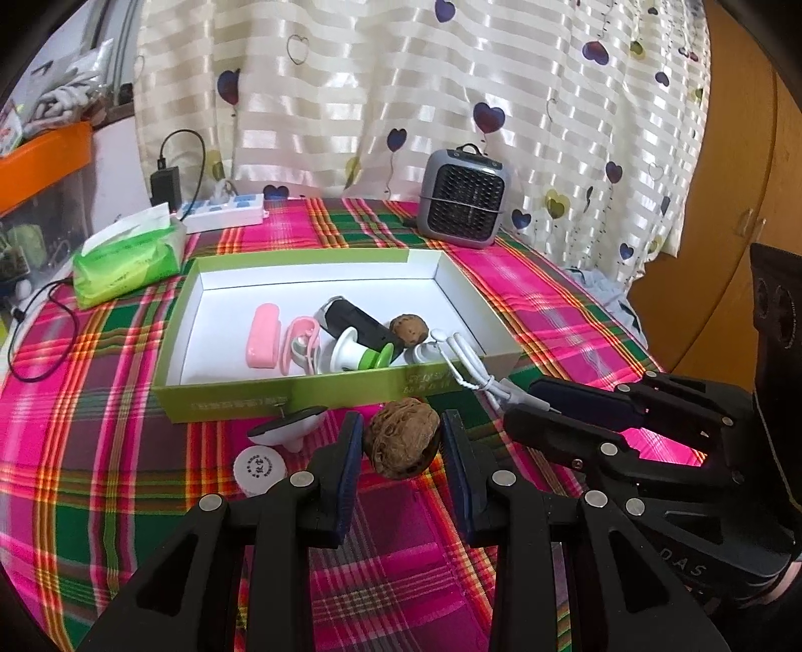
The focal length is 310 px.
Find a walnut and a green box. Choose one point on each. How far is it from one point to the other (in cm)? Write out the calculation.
Walnut: at (402, 438), depth: about 10.3 cm
Green box: at (301, 396), depth: about 16.6 cm
Offset in the image plane: about 5.7 cm
Depth offset = 16.6 - 10.3 = 6.3 cm
Distance = sqrt(offset in the image plane^2 + depth offset^2) = sqrt(5.7^2 + 6.3^2) = 8.5 cm
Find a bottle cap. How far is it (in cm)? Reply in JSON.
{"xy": [259, 469], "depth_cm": 12.8}
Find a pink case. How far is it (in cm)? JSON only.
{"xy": [263, 341], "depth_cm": 18.8}
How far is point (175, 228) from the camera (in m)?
0.252
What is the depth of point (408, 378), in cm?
18.5
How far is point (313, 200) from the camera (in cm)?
47.5
